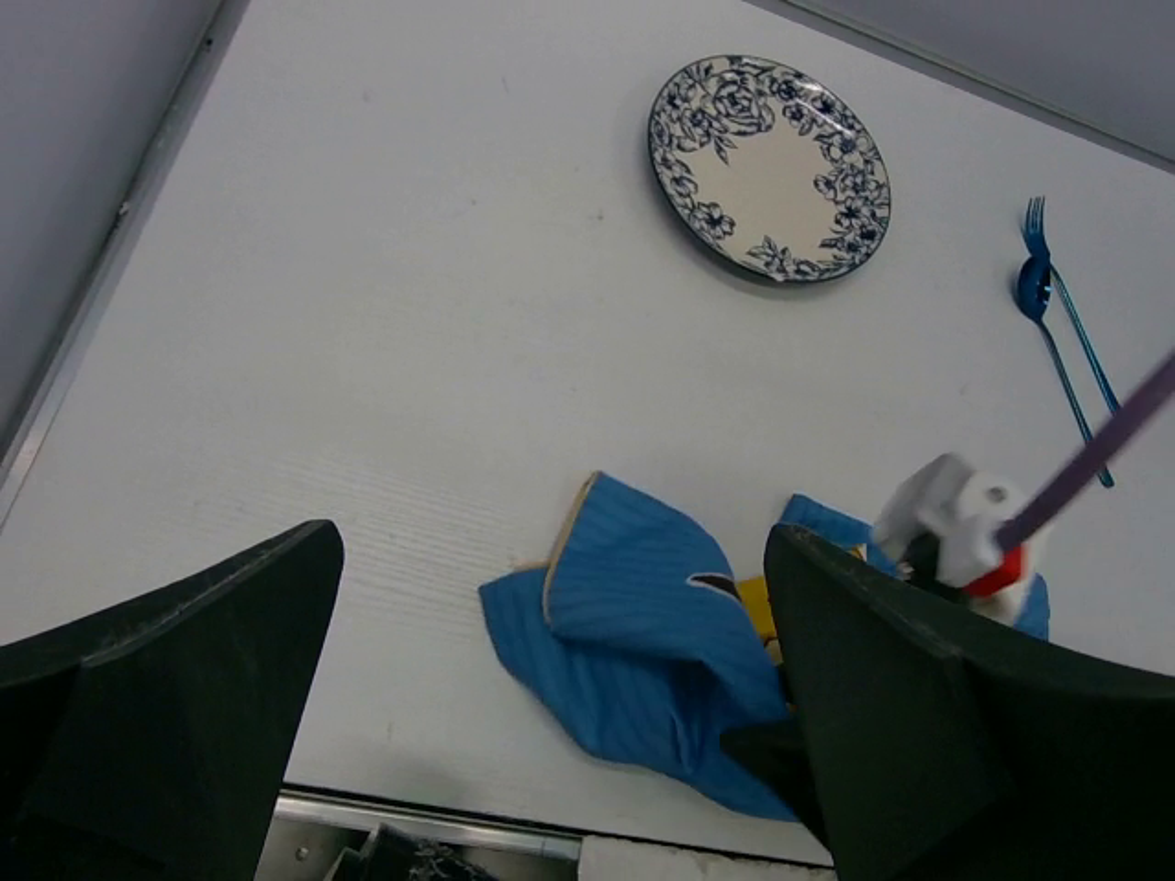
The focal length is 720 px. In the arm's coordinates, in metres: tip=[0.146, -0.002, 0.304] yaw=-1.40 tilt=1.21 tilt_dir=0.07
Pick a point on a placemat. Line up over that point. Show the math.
Placemat: at (643, 626)
Going straight down, the gripper lands at: (443, 629)
Offset right in the picture ≈ 0.101 m
Offset up in the picture ≈ 0.000 m
Picture right, in the arm's axes = (cos(yaw), sin(yaw)) = (cos(-1.40), sin(-1.40)) = (0.170, -0.985)
Picture up, in the arm's axes = (-sin(yaw), cos(yaw)) = (0.985, 0.170)
Move = offset right · picture right + offset up · picture up = 0.101 · (0.170, -0.985) + 0.000 · (0.985, 0.170) = (0.017, -0.099) m
Goal = tip + move = (0.146, -0.002) + (0.017, -0.099) = (0.163, -0.101) m
Length of the move = √(0.017² + (-0.099)²) = 0.100 m
Lined up to begin with (within 0.02 m)? 0.100 ≥ 0.02, so no
